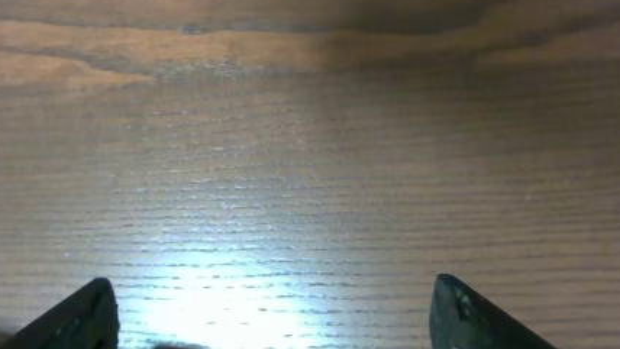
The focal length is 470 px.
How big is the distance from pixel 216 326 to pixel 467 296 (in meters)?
0.150

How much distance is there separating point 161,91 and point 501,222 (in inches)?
6.11

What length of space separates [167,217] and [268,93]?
72 millimetres

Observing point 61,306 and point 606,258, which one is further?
point 606,258

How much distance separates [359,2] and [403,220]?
9.4 cm

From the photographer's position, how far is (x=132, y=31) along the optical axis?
201mm

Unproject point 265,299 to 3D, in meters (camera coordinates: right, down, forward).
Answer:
(-0.020, 0.054, 0.209)

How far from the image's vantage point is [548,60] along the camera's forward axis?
0.644 feet

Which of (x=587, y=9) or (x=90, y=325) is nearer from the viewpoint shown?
(x=90, y=325)

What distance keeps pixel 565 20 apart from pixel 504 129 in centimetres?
4.9

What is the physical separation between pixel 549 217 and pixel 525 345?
0.147 m

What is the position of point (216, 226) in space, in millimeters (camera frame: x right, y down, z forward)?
(-42, 23, 207)

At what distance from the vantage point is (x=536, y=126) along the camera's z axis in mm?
199

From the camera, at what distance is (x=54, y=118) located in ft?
0.675

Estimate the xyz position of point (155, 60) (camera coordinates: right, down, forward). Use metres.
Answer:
(-0.069, -0.051, 0.202)

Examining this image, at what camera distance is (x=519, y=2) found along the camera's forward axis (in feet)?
0.639

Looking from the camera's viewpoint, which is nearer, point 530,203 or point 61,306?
point 61,306

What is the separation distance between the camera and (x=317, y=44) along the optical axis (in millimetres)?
199

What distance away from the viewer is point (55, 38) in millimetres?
203

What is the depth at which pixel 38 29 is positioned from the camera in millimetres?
203

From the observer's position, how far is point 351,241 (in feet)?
0.674
